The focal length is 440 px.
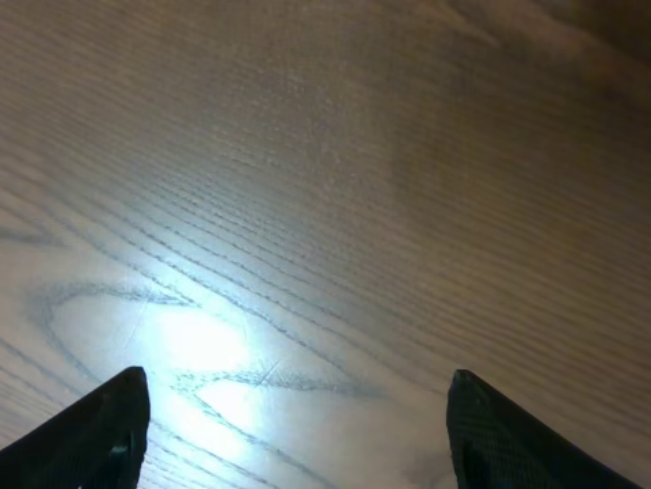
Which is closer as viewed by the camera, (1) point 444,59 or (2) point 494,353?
(1) point 444,59

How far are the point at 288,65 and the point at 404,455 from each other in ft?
0.702

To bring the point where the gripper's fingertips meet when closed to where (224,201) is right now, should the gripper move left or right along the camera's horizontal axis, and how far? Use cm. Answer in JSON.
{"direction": "left", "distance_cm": 4.7}

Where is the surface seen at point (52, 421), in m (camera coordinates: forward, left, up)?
(0.068, 0.044, -0.029)

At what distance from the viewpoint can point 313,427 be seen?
24.4 cm

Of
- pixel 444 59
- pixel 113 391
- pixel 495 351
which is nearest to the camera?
pixel 113 391

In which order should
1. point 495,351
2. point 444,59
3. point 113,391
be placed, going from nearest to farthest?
point 113,391, point 444,59, point 495,351

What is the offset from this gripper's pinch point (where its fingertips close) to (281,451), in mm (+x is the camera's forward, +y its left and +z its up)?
(152, 19, -82)

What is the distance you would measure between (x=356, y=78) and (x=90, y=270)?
17.5 centimetres

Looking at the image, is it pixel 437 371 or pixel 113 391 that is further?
pixel 437 371

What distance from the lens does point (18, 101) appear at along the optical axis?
0.731ft

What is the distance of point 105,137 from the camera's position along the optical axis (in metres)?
0.224

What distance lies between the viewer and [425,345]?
0.233 metres

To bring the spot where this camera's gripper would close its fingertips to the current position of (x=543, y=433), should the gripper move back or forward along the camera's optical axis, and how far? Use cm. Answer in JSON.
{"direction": "back", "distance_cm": 2.3}

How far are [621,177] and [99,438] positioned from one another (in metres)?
0.237

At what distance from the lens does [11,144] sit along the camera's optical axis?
0.743ft

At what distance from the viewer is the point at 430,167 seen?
21.8 centimetres

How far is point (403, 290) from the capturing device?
22.9 centimetres

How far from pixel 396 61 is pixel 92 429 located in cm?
19.7

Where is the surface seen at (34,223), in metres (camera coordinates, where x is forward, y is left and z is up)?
(0.233, 0.161, 0.012)

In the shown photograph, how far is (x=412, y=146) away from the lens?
0.712 ft

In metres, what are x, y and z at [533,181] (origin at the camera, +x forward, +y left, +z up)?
(0.217, -0.100, 0.030)

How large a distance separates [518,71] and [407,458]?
0.206 m

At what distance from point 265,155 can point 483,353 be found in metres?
0.151

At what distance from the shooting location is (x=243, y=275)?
232 millimetres

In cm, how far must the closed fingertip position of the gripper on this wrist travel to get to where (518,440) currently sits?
4.3
